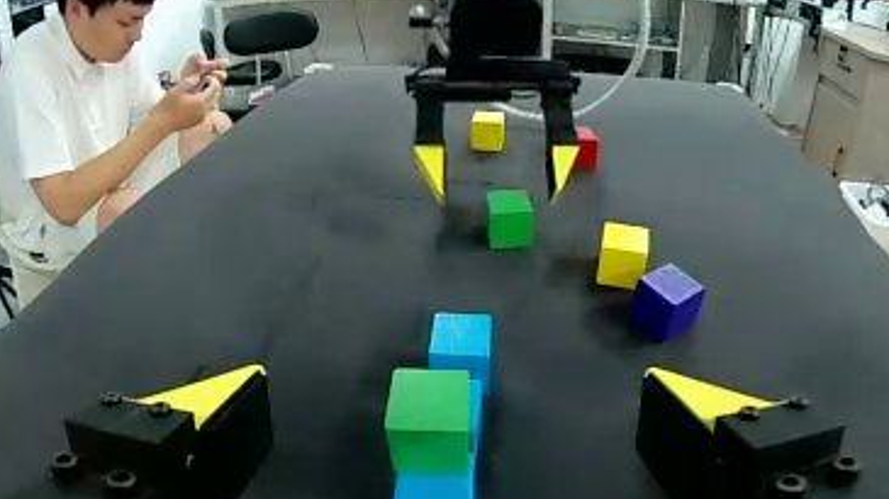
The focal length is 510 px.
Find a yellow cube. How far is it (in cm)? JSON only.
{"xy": [627, 244], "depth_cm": 31.3}
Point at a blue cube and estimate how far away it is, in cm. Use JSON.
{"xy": [463, 337], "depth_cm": 24.8}
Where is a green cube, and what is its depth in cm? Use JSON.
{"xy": [432, 397], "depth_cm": 18.1}
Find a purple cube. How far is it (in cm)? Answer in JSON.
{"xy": [668, 298], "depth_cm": 26.5}
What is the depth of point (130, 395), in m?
0.235
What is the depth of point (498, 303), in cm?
31.5
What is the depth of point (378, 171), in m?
0.478
